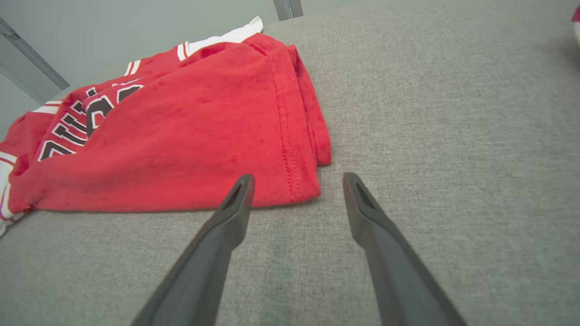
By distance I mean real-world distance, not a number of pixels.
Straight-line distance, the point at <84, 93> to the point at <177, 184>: 20 centimetres.
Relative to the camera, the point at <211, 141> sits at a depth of 15 centimetres.
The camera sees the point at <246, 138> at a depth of 15 centimetres.
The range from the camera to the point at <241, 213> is 9 centimetres.
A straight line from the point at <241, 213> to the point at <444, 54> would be 20 centimetres long.
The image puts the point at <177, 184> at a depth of 15 centimetres.
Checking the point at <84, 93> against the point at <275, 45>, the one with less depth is the point at <275, 45>.
